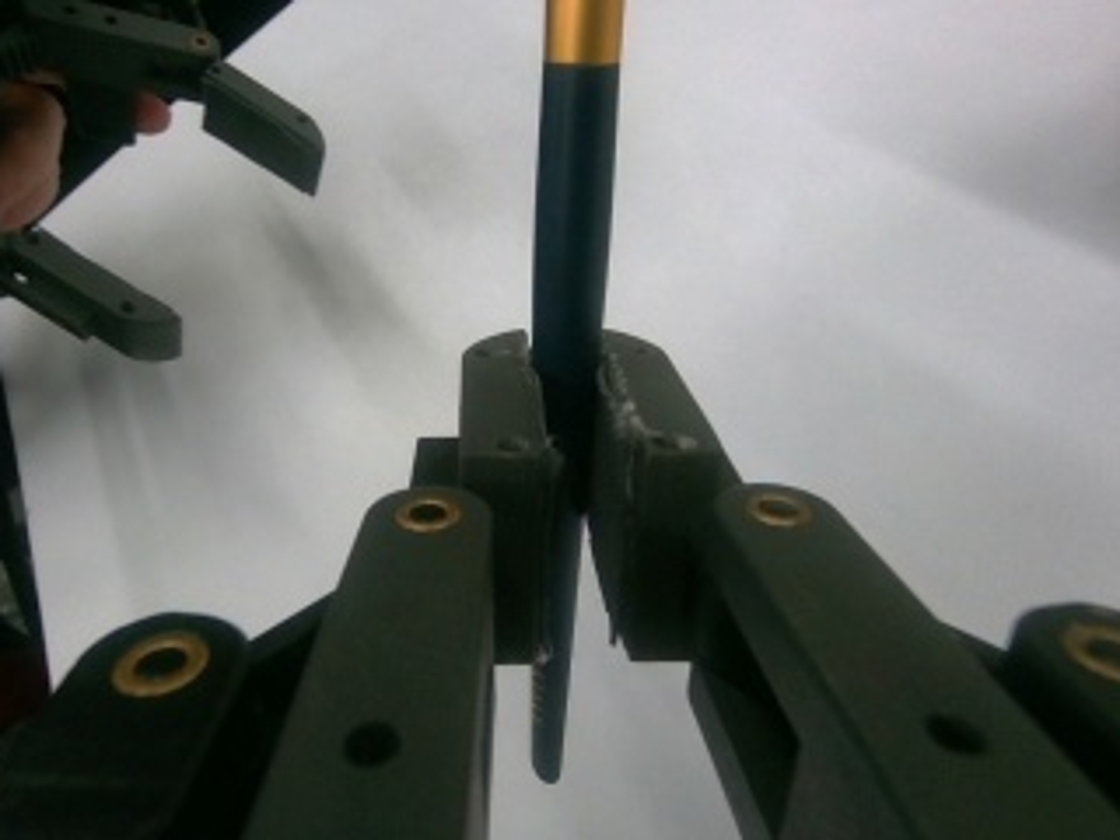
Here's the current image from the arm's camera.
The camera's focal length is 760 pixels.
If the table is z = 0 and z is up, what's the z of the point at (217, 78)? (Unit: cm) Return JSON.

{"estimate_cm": 8.1}

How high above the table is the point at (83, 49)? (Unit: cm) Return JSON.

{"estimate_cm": 10.4}

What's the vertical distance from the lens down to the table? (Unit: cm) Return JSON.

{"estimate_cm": 16.3}

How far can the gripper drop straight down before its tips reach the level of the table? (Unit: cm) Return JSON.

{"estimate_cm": 7.1}

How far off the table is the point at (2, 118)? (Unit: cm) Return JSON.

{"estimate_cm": 10.0}

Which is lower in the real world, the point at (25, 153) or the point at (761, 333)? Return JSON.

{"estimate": "point at (761, 333)"}

